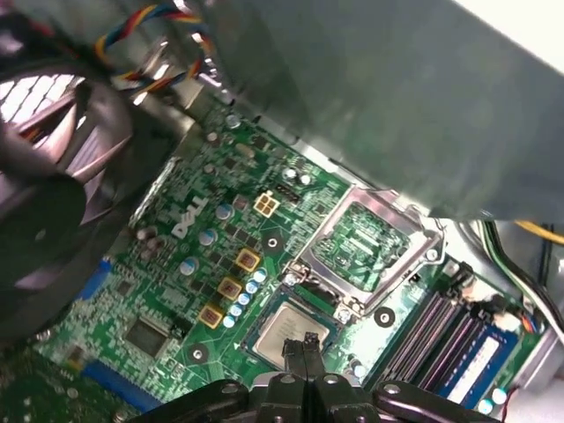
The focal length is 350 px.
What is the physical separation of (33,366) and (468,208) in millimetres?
211

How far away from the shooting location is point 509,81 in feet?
0.200

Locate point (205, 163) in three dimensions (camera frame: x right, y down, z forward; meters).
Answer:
(-0.043, -0.029, 0.194)

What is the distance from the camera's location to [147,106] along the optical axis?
16.4cm

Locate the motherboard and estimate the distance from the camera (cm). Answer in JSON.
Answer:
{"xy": [175, 295], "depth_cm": 19.5}

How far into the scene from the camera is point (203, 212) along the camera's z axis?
0.641 ft

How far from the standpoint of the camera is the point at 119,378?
0.192 metres

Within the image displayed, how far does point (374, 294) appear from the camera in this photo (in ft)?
0.639

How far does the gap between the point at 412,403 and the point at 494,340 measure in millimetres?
106

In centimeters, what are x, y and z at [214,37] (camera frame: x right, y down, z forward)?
(-2.6, -6.9, 13.3)

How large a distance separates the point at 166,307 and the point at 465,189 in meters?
0.161

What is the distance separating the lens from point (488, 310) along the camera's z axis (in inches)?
7.11

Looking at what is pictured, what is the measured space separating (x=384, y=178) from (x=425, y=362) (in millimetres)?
106

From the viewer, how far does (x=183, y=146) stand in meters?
0.172

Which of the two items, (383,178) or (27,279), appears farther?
(383,178)

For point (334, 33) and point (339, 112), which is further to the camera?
point (339, 112)

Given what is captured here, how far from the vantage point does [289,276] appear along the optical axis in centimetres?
19.4

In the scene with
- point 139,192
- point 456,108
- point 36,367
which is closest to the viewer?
point 456,108

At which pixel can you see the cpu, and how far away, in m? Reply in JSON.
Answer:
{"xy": [277, 323], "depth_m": 0.188}
